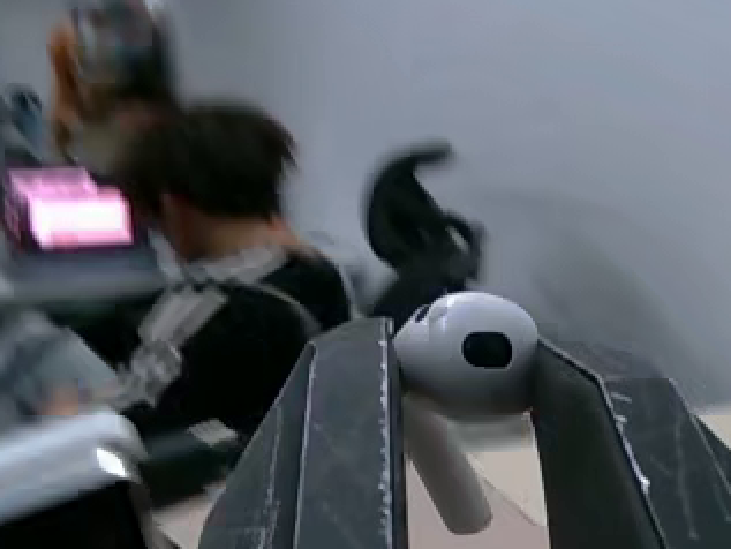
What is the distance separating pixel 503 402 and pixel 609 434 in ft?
0.087

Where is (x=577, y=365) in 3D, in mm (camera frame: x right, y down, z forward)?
(20, 8, 84)

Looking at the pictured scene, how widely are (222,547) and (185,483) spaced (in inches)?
7.81

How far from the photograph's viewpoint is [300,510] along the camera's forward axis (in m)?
0.065

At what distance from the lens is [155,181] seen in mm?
1001

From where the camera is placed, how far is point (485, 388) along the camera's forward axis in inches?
3.82

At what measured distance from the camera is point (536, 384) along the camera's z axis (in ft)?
0.318

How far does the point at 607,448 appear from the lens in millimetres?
71

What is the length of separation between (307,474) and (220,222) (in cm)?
93.2

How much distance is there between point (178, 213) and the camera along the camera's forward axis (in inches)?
39.19

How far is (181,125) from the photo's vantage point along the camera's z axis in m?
0.999

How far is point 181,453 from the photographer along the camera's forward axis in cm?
25.2

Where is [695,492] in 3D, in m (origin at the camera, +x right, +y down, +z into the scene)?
(0.024, 0.016, 0.066)
